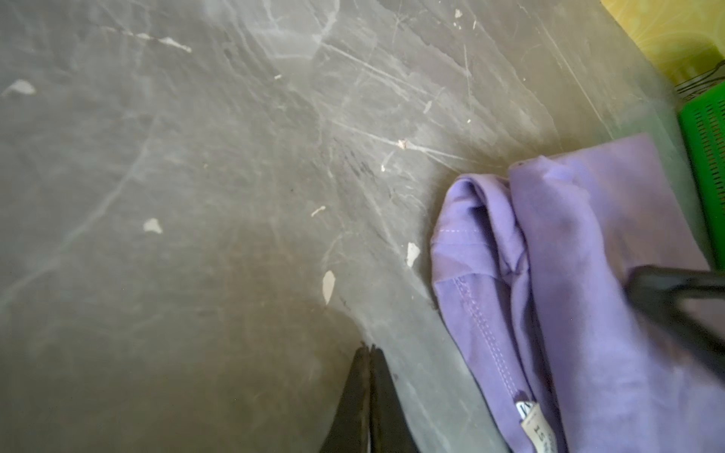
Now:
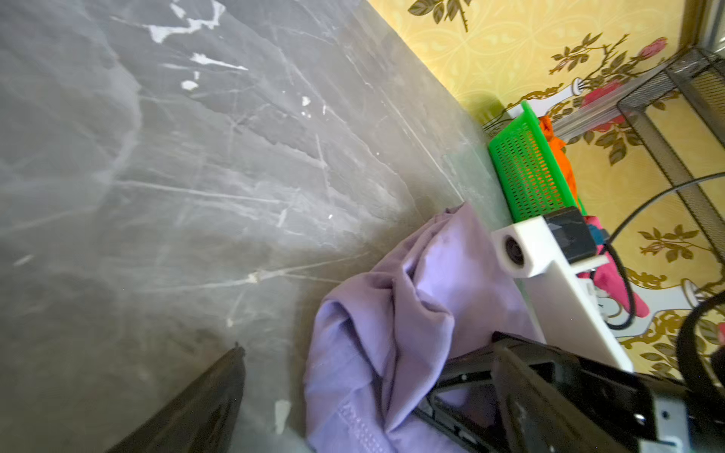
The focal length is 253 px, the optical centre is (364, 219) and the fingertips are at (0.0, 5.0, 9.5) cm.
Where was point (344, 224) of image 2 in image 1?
[481, 132]
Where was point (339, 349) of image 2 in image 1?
[465, 227]
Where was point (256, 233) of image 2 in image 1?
[406, 111]
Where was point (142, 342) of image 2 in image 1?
[330, 153]
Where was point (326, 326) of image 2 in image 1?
[456, 201]
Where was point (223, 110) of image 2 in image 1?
[392, 8]
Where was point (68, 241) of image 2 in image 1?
[297, 73]
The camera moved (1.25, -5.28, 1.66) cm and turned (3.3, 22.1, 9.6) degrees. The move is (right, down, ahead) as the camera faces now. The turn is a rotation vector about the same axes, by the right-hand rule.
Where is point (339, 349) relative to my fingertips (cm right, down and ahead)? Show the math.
Same point in image 1: (465, 227)
Lens distortion: small
Without the rotation = (465, 227) rotated by (-3.3, -22.1, -9.6) degrees = (364, 233)
Shift in y = 233 - 349 = -116 px
Pixels from centre = 233 - 219 = 14 px
Depth = (focal length × move down - pixels from centre × move ahead) / shift = (253 × (-5.28) - 14 × 1.66) / (-116) = (-1335.84 - 23.24) / (-116) = -1359.08 / (-116) = 11.7 cm
Right of the camera ≈ -1.2 cm
Down from the camera ≈ 5.6 cm
From the fingertips = (right, down, depth) - fingertips = (-1.2, 5.6, 11.7) - (0.0, 5.0, 9.5) = (-1.2, 0.6, 2.2) cm
Between the fingers? no
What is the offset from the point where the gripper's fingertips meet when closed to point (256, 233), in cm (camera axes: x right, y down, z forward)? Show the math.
Same point in image 1: (406, 111)
Lens distortion: small, but non-square pixels can throw off triangulation
Estimated depth ≈ 12.3 cm
Right of the camera = (x - centre x) × depth / focal length = (256 - 364) × 12.3 / 253 = -5.3 cm
Down from the camera = (y - centre y) × depth / focal length = (233 - 219) × 12.3 / 253 = 0.7 cm
From the fingertips = (right, down, depth) - fingertips = (-5.3, 0.7, 12.3) - (0.0, 5.0, 9.5) = (-5.3, -4.3, 2.8) cm
Between the fingers? no
